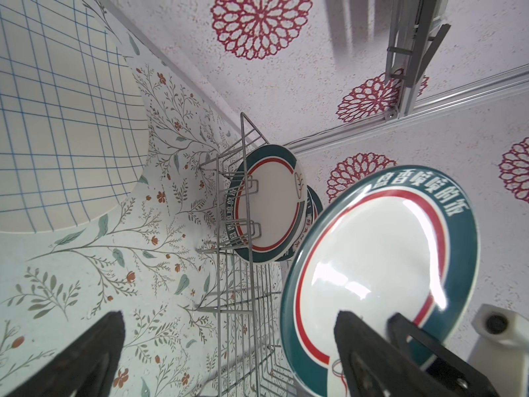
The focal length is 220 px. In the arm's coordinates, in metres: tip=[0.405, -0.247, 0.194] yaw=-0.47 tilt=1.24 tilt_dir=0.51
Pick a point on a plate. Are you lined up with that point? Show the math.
Plate: pixel (386, 257)
Spot straight below the gripper: (39, 314)
Error right in the picture ≈ 0.155 m
Error up in the picture ≈ 0.043 m
Picture right, in the arm's axes = (cos(yaw), sin(yaw)) = (cos(-0.47), sin(-0.47)) = (0.892, -0.453)
Picture up, in the arm's axes = (-sin(yaw), cos(yaw)) = (0.453, 0.892)
Move = error right × picture right + error up × picture up = 0.155 × (0.892, -0.453) + 0.043 × (0.453, 0.892) = (0.158, -0.032) m
New position = tip + move = (0.405, -0.247) + (0.158, -0.032) = (0.563, -0.279) m
Distance to move = √(0.158² + (-0.032)²) = 0.161 m
Lined up (within 0.02 m)? 0.161 ≥ 0.02, so no
